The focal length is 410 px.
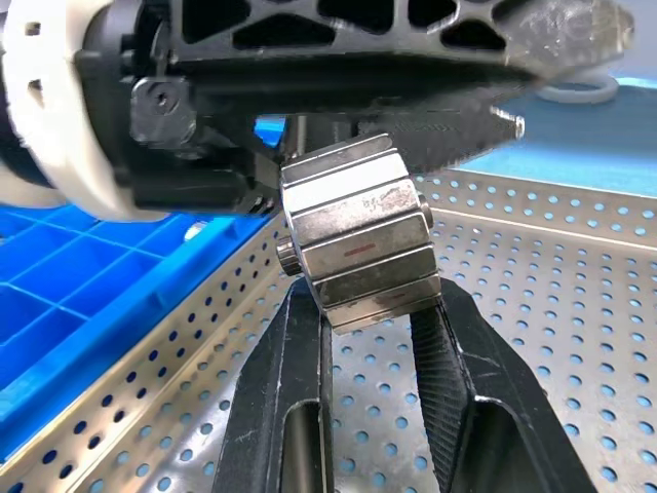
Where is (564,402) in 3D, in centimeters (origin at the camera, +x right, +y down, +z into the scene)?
(12.7, 8.0, 21.1)

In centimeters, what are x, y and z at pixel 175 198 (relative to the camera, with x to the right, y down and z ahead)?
(-3.4, -1.1, 9.2)

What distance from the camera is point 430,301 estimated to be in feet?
0.252

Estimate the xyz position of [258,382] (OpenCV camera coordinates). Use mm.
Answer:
(-10, 21, 64)

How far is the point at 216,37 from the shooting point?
0.214 feet

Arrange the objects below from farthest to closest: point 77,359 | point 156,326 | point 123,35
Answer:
point 156,326 → point 77,359 → point 123,35

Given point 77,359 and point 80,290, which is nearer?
point 77,359

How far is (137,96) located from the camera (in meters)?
0.073

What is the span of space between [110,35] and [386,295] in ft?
0.241

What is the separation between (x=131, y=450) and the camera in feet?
0.701

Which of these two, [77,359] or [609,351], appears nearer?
[77,359]

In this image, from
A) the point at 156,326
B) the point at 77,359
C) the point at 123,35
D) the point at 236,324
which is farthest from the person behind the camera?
the point at 236,324

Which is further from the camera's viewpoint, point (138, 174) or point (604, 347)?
point (604, 347)

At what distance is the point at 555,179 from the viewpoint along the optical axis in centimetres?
37.3

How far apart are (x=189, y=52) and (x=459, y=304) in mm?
66

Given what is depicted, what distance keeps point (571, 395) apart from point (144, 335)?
0.232 meters

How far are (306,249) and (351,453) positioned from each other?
6.57 inches

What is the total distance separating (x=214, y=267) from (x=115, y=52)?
0.186 m

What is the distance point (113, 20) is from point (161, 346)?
192mm

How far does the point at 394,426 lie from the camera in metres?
0.210

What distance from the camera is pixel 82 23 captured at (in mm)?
81

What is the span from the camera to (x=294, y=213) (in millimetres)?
73

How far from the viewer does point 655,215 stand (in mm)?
285
